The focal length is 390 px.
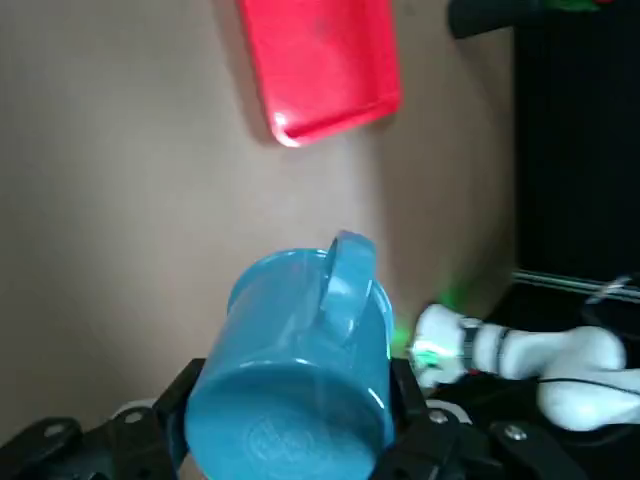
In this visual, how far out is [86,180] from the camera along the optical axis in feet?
1.35

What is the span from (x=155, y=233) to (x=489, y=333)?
29.84 inches

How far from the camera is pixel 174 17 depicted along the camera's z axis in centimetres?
45.9

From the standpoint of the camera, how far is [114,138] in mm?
427

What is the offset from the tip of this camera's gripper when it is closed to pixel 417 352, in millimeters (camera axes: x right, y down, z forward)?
(242, 211, 792)

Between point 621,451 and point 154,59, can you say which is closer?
point 154,59

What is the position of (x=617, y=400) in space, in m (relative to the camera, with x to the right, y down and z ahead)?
(0.529, 0.278, 0.689)

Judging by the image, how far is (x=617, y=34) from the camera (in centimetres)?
104.9

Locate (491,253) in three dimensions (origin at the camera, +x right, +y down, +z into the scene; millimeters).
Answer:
(549, 26, 1250)

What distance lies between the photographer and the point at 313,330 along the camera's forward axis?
11.5 cm

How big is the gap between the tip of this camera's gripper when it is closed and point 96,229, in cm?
36.6

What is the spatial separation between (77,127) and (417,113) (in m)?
0.67

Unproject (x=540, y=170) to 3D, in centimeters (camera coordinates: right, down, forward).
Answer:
(73.9, -25.4, 130.2)

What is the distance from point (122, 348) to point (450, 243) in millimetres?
827

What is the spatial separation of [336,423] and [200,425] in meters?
0.04

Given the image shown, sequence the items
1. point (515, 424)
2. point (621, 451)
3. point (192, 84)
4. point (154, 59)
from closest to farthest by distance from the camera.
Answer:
point (515, 424), point (154, 59), point (192, 84), point (621, 451)

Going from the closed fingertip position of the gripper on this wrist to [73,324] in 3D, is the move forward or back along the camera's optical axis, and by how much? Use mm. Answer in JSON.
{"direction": "forward", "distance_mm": 262}

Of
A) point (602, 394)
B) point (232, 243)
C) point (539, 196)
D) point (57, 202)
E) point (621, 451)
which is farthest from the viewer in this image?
point (539, 196)

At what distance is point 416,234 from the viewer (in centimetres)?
90.3

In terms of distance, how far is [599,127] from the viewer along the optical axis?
1149 millimetres

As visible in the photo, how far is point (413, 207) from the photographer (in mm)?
883

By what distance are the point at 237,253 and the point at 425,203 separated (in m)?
0.52

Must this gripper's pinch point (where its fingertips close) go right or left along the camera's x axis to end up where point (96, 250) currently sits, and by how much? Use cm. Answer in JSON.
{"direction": "left", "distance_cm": 24.1}

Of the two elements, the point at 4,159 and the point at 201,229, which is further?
the point at 201,229

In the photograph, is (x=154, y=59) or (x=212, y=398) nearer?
(x=212, y=398)

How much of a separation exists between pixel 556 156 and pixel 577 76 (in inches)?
9.48

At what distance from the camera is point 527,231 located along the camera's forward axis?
55.65 inches
